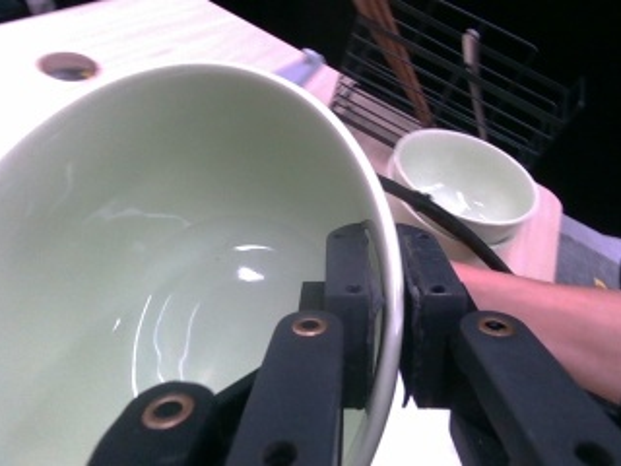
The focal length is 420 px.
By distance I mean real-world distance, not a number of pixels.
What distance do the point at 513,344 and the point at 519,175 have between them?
34.4cm

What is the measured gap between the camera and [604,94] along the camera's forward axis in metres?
1.033

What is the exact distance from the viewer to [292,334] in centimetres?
6.9

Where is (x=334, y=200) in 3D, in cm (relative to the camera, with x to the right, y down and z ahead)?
(0.8, -1.0, 12.9)

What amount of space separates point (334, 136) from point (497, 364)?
73mm

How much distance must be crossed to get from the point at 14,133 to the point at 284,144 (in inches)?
12.38

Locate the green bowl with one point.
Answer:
[150,253]

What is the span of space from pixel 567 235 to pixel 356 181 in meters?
1.740

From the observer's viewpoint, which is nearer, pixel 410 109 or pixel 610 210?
pixel 410 109

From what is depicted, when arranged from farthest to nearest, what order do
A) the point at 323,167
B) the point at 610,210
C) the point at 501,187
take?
the point at 610,210 > the point at 501,187 > the point at 323,167

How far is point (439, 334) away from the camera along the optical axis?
2.95 inches

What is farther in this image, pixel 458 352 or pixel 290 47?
pixel 290 47

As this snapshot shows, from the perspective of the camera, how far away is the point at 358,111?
492 millimetres

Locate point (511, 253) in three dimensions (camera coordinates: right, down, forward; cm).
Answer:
(20.7, 2.1, 42.0)

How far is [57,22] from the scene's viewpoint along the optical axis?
45.8 cm

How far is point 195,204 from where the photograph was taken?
180mm

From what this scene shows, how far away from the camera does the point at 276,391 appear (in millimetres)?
57

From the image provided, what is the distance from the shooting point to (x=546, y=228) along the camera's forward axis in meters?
0.463
